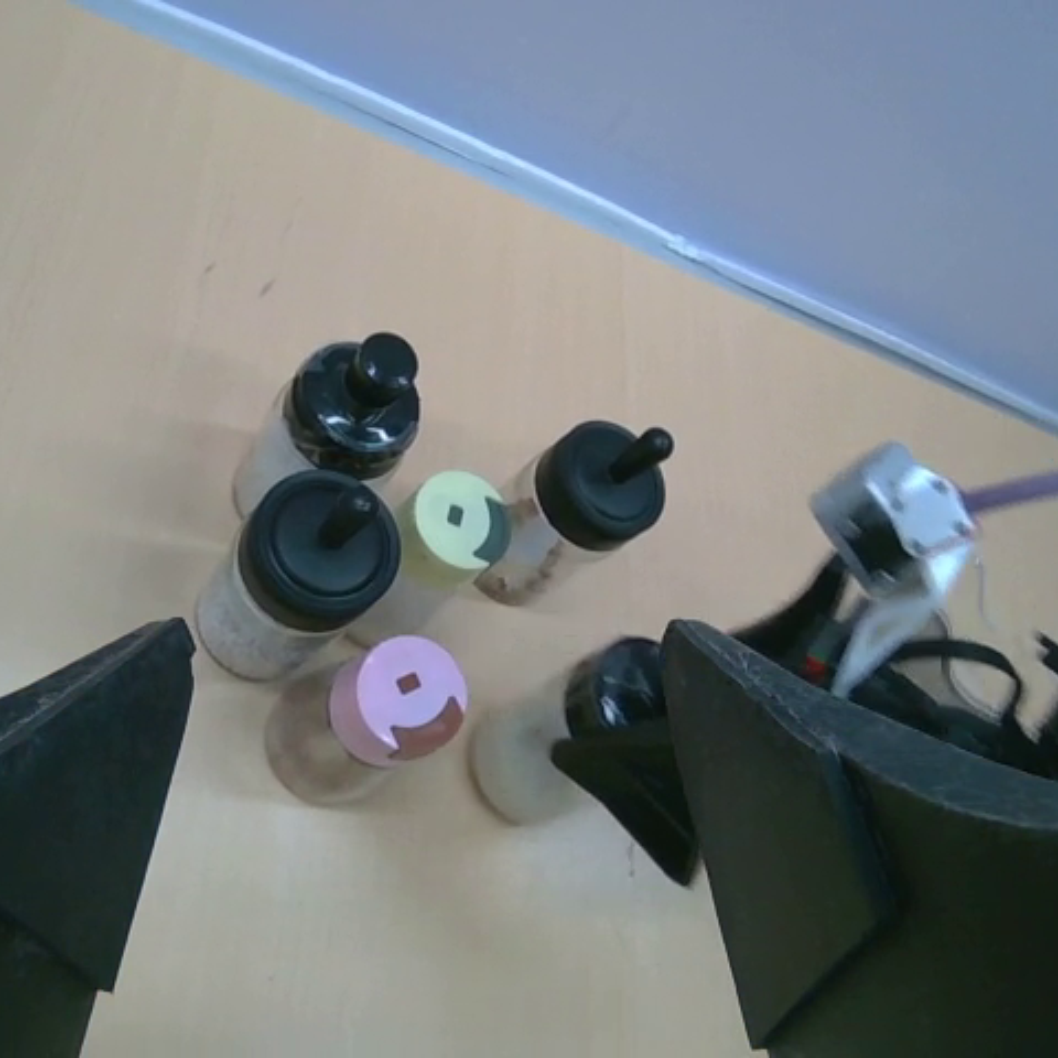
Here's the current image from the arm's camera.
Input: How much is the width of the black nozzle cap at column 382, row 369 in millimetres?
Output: roughly 31 millimetres
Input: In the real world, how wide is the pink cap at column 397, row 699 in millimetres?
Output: roughly 55 millimetres
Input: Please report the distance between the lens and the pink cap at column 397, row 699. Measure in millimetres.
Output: roughly 329 millimetres
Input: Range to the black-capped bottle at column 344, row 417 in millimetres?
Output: roughly 355 millimetres
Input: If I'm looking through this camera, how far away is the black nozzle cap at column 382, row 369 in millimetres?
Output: roughly 336 millimetres
